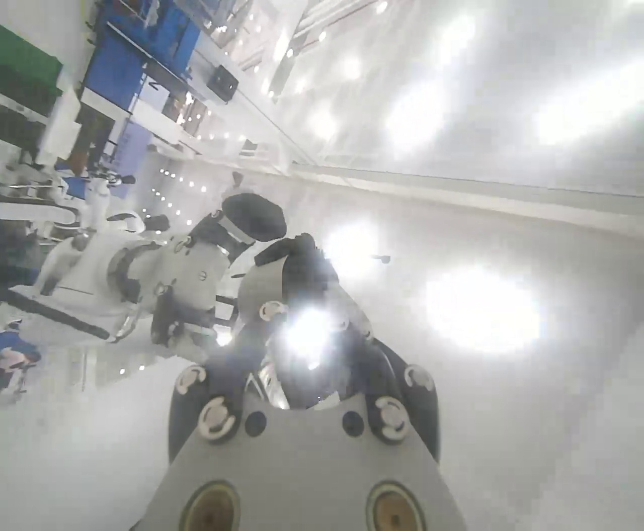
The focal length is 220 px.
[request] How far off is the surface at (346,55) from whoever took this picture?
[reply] Around 3.9 m.
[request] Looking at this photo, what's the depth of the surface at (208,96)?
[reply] Around 3.7 m.
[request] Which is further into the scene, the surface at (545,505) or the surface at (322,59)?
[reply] The surface at (322,59).
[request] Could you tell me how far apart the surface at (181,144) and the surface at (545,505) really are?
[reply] Around 7.8 m.
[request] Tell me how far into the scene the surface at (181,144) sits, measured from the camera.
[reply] Around 5.8 m.
